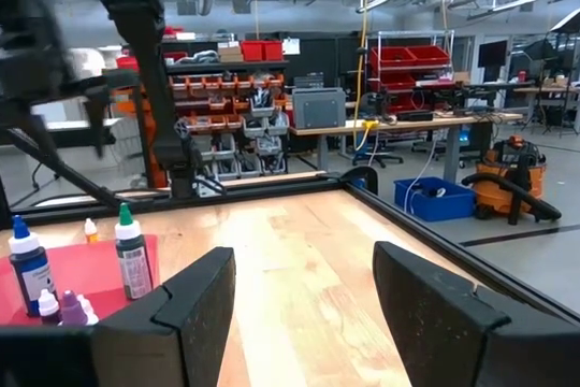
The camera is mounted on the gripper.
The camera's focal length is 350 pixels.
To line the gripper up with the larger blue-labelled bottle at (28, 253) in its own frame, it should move 28.5 cm to the left and 14.2 cm down.
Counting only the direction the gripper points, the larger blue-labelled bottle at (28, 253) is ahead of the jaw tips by 24.5 cm.
